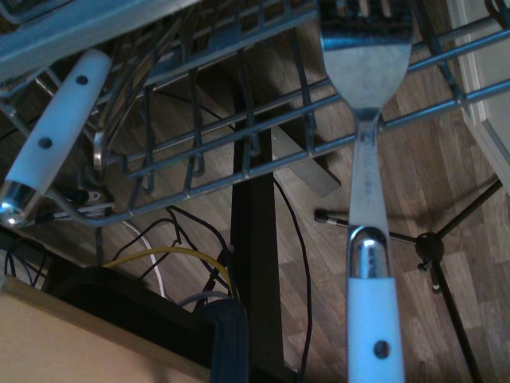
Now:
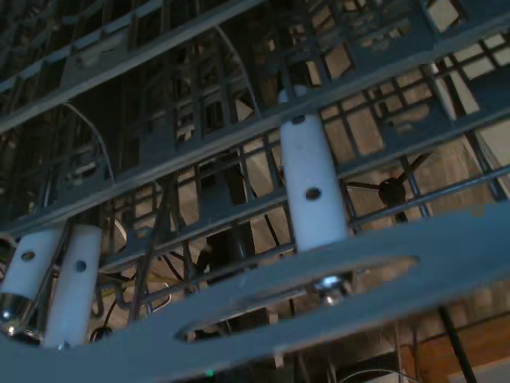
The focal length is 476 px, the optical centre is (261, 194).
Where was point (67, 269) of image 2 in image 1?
[70, 81]
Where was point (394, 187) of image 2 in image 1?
[430, 243]
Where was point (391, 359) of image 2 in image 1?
out of view
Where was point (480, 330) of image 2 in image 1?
out of view
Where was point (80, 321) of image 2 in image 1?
[73, 128]
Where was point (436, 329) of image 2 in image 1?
out of view
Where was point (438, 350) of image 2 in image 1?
out of view
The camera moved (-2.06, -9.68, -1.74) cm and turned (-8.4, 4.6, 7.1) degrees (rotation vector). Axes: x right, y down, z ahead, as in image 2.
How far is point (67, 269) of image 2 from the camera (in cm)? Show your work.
In image 1: (70, 81)
Lens distortion: small
Without the rotation = (70, 81) rotated by (8.4, -4.6, -7.1) degrees = (-4, 28)
Shift in y = 28 - 269 = -241 px
Pixels from centre = 28 - 194 = -166 px
Depth = (focal length * move down - pixels from centre * move ahead) / shift = (476 * (-9.68) - (-166) * (-1.74)) / (-241) = (-4607.68 - 288.84) / (-241) = -4896.52 / (-241) = 20.3 cm
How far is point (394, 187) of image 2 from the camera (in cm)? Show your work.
In image 1: (430, 243)
Lens distortion: small
Without the rotation = (430, 243) rotated by (8.4, -4.6, -7.1) degrees = (388, 154)
Shift in y = 154 - 187 = -33 px
Pixels from centre = 154 - 194 = -40 px
Depth = (focal length * move down - pixels from centre * move ahead) / shift = (476 * (-9.68) - (-40) * (-1.74)) / (-33) = (-4607.68 - 69.6) / (-33) = -4677.28 / (-33) = 141.7 cm
